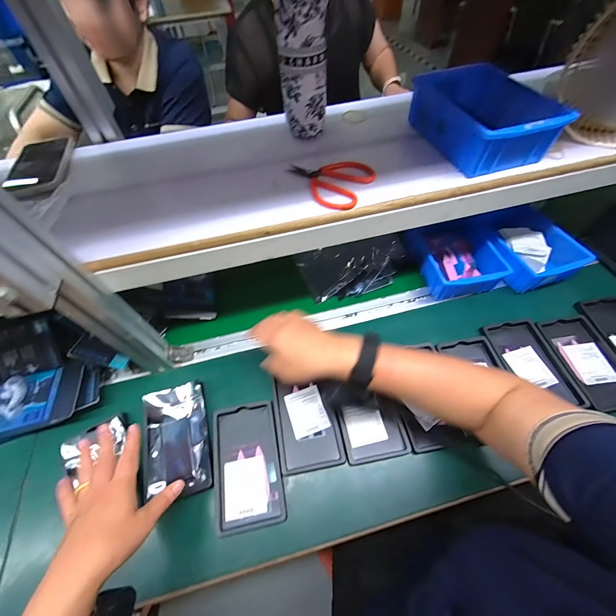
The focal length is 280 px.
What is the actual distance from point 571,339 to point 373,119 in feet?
1.712

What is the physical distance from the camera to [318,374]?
0.358 meters

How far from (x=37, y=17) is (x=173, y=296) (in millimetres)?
405

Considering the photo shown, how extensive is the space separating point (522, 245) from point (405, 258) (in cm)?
21.9

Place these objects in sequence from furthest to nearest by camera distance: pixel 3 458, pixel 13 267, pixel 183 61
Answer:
1. pixel 183 61
2. pixel 3 458
3. pixel 13 267

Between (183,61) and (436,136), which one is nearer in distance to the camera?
(436,136)

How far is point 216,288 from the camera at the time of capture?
578 mm

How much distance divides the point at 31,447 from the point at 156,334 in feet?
0.785

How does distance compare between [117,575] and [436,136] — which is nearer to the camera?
[117,575]

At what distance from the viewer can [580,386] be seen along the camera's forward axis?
1.477 ft

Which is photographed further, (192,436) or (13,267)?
(192,436)

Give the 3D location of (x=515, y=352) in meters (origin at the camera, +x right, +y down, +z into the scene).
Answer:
(0.355, 0.075, 0.486)

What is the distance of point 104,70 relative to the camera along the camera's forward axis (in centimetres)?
70.1

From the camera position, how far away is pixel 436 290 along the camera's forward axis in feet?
1.840

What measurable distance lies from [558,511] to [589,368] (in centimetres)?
34.4

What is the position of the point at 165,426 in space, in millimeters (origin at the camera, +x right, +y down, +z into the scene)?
(-224, 187, 448)

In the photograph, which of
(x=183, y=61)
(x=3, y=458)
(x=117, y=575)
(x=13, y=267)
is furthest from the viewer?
(x=183, y=61)

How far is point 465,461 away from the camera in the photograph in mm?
414

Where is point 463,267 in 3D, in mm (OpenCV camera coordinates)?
(314, -82, 575)

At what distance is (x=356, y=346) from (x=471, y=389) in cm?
13.5

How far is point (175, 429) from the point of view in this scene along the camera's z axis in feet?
1.462

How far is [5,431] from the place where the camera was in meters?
0.426

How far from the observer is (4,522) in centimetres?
39.3
